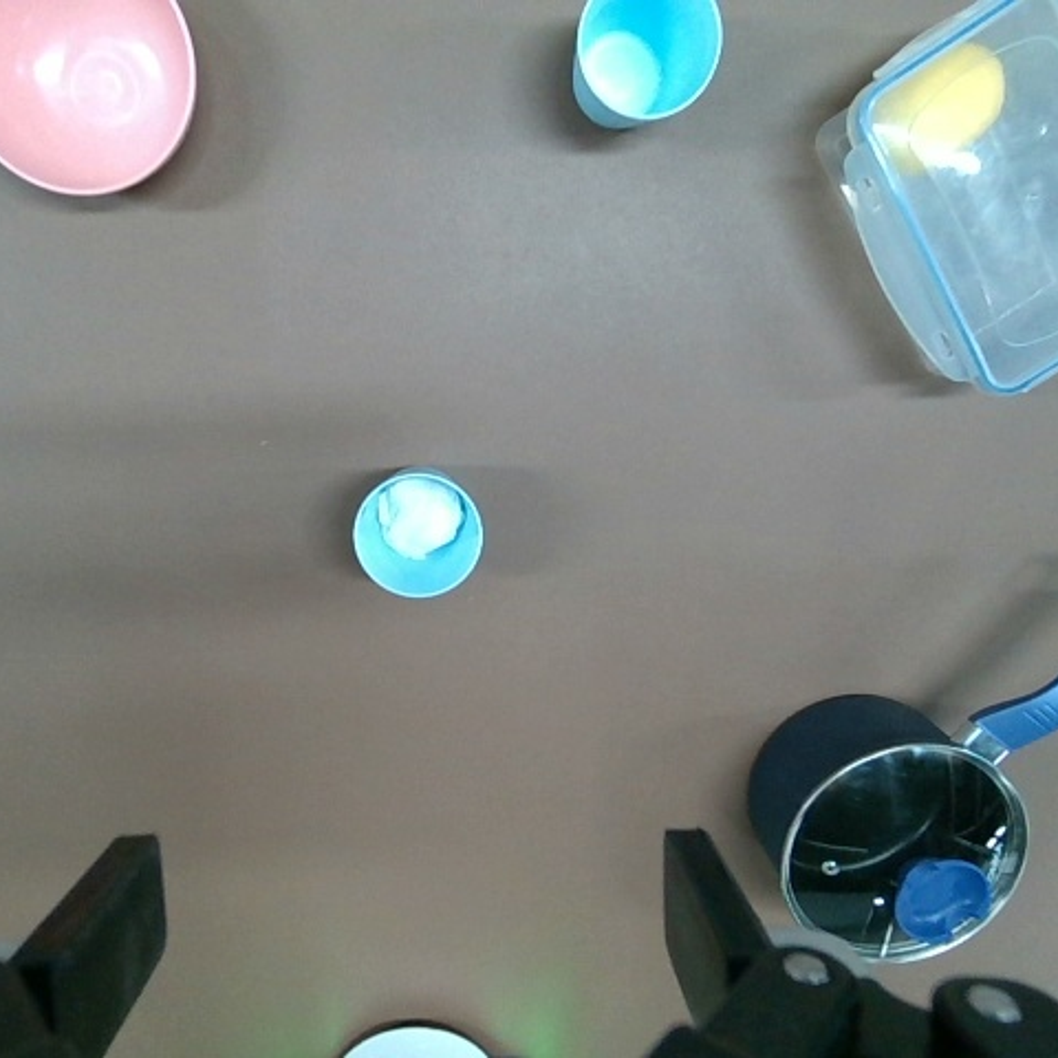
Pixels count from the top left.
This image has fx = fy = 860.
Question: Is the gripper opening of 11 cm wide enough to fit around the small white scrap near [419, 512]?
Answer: yes

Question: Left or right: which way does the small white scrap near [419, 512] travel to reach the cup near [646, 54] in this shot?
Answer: right

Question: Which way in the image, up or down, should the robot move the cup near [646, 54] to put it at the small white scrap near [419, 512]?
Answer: down

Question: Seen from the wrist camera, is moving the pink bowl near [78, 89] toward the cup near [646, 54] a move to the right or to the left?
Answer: right

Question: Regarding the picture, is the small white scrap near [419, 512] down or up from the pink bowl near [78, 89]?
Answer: down

